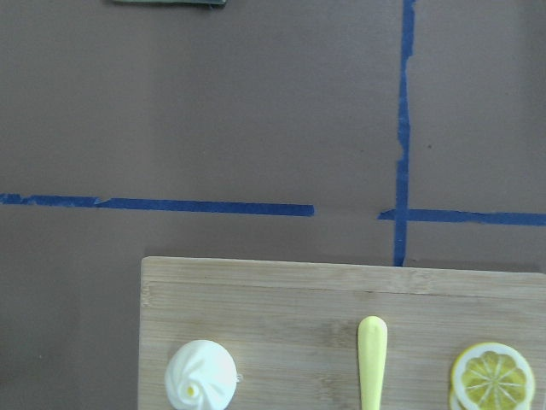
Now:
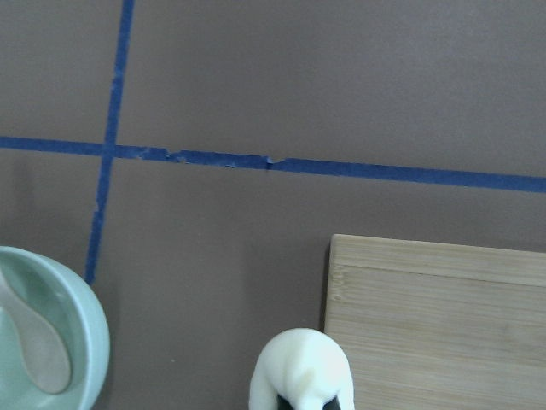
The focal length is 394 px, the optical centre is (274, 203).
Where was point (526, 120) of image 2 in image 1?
[282, 162]
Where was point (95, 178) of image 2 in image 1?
out of view
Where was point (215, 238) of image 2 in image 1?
[63, 263]
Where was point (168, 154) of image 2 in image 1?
[21, 198]
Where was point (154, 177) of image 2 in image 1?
[13, 217]
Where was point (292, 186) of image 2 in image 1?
[117, 220]
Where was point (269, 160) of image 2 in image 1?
[98, 200]
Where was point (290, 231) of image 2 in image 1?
[117, 254]
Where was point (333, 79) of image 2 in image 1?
[143, 133]
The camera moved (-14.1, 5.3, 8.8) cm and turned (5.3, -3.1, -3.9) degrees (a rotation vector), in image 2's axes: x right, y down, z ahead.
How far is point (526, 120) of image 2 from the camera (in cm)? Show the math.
In image 1: (282, 162)
Lens distortion: small
Without the rotation = (282, 162) rotated by (-5.3, 3.1, 3.9) degrees = (305, 200)
Disparity in x = 305 - 526 = -221 px
Pixels from centre = 305 - 274 = 31 px
Depth = (focal length × move right - pixels from centre × move ahead) / disparity = (394 × (-14.1) - 31 × 8.8) / (-221) = (-5555.4 - 272.8) / (-221) = -5828.2 / (-221) = 26.4 cm
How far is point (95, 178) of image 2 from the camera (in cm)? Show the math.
In image 1: out of view, so can't triangulate
Depth ≈ 30.8 cm
